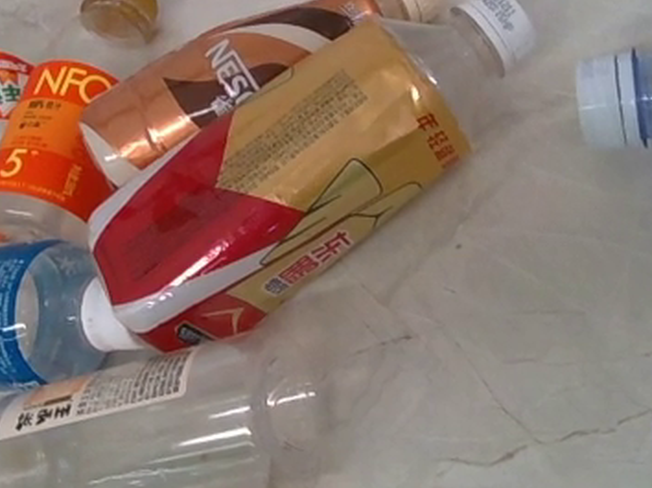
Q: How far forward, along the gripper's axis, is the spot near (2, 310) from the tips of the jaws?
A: 16.4 cm.
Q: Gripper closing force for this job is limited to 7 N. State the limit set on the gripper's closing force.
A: 7 N
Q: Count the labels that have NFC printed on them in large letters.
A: One
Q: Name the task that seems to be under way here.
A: Probably sorting or picking up bottles
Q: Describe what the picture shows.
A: Several plastic bottles with colourful labels lie on their sides on a pale, marble-like surface with cracks or veins.
